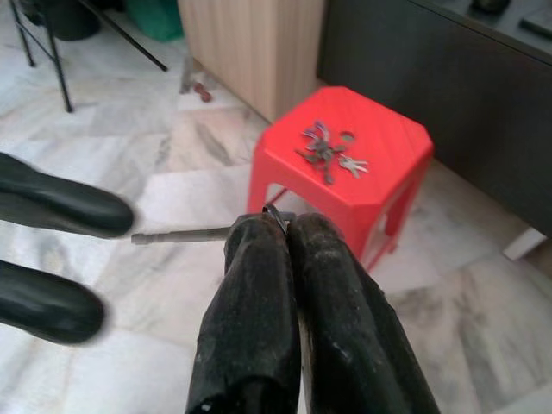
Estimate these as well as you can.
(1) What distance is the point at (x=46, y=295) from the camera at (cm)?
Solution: 12.2cm
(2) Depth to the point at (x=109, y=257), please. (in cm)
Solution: 98.5cm
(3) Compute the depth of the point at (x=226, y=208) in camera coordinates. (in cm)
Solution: 108.6cm
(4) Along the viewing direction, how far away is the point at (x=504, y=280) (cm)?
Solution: 95.4cm
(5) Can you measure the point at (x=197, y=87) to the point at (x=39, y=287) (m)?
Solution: 1.406m
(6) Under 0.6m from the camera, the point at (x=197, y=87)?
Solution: no
